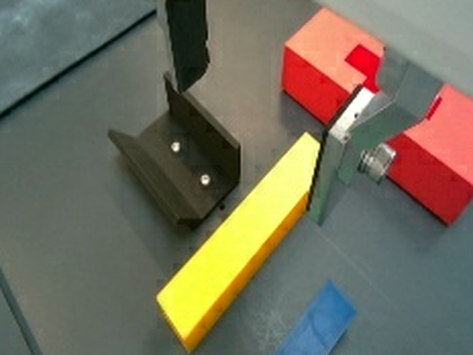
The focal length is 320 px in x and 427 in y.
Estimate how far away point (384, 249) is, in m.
0.324
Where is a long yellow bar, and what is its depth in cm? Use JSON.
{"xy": [194, 300], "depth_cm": 26.5}
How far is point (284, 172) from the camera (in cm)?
31.9
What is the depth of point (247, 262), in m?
0.280
